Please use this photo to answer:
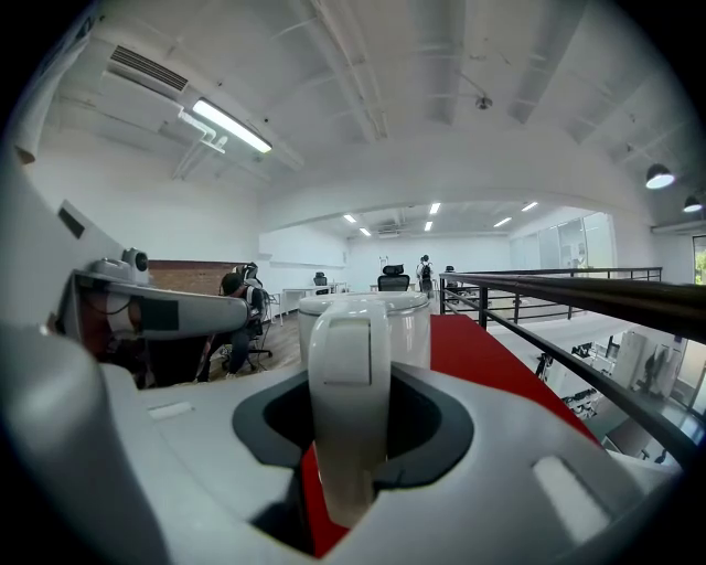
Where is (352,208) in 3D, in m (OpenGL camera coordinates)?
(-0.054, 1.191, -2.537)

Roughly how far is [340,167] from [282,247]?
236.7 centimetres

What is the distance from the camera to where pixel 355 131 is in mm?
2124

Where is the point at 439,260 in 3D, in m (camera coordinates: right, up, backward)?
(2.897, 0.727, -5.364)

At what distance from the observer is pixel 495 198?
75.82 inches

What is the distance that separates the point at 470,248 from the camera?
4.963 metres

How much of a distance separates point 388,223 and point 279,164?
3804 mm

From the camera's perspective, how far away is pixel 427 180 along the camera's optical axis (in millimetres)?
2139

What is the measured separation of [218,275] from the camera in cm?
253.5

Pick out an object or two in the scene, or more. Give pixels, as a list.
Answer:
- handle (348, 376)

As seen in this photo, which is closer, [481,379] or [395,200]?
[481,379]

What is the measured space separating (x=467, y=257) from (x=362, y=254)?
3.687 metres

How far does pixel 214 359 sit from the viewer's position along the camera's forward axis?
1685mm

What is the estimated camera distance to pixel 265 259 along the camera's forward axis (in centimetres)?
342.9

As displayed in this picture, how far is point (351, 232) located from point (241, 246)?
383.9cm

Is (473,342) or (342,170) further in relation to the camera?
(342,170)

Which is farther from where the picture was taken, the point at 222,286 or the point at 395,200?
the point at 395,200

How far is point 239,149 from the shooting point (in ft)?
6.107
